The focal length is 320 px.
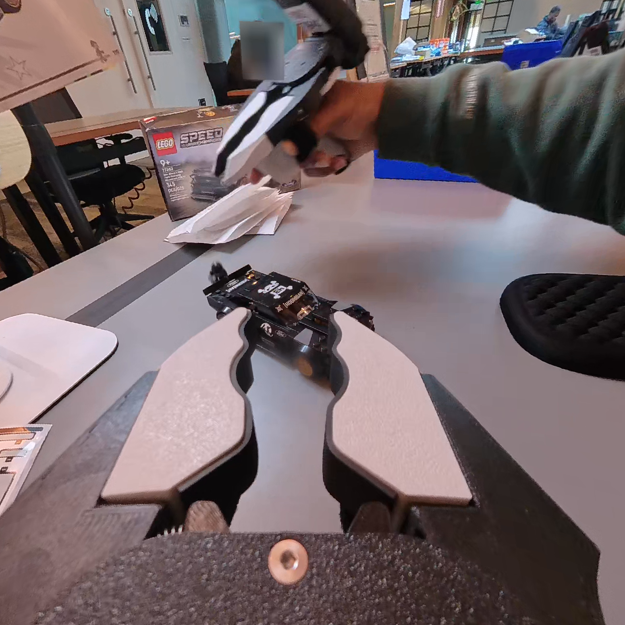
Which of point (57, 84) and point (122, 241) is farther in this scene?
point (122, 241)

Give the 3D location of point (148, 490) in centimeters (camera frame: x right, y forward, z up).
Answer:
(-3.2, 5.8, -3.4)

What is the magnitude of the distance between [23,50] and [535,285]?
1.348 ft

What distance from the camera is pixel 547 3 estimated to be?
5.465m

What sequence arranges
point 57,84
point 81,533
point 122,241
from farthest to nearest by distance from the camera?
1. point 122,241
2. point 57,84
3. point 81,533

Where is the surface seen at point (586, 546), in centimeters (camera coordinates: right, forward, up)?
(13.2, 15.7, -11.4)

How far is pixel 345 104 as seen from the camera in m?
0.333

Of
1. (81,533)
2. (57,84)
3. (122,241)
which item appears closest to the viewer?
(81,533)

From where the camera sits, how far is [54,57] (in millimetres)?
194

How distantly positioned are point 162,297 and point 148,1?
633.3cm

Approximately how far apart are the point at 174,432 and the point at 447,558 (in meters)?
0.057

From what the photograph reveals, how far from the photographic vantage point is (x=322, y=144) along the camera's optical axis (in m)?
0.360

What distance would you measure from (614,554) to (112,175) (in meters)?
2.456

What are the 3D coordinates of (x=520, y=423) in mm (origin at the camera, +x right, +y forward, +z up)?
(139, 222, -76)

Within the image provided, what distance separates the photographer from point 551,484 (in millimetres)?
188

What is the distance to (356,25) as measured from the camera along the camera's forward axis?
308 mm

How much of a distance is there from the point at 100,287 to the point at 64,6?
28.3 centimetres

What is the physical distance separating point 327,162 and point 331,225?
164 millimetres

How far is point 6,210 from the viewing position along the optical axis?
305.3cm

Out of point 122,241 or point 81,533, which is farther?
point 122,241

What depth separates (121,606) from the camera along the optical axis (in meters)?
0.039

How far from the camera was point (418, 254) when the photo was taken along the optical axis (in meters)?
0.427

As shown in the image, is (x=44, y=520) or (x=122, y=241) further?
(x=122, y=241)
